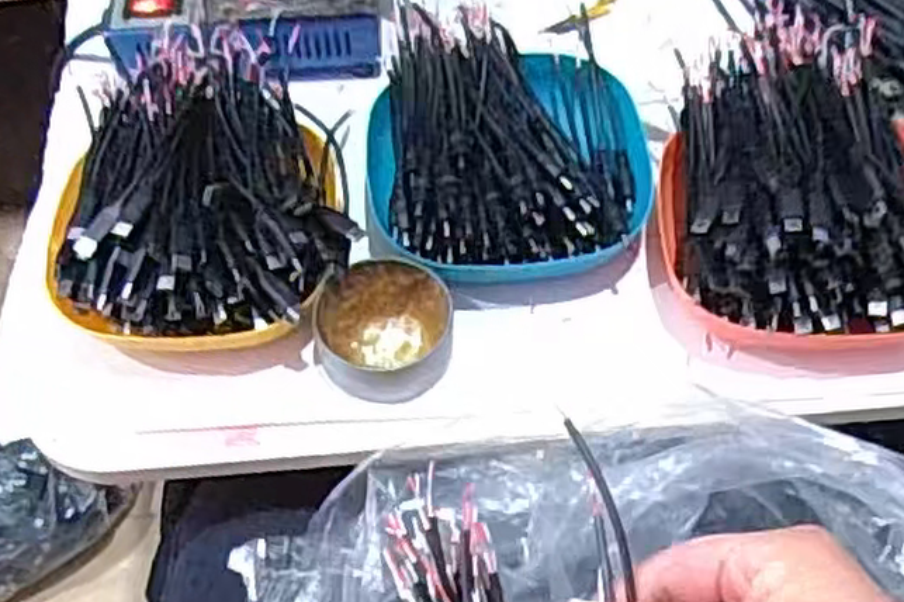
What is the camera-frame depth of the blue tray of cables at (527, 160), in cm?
49.7
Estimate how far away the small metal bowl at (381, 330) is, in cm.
46.4
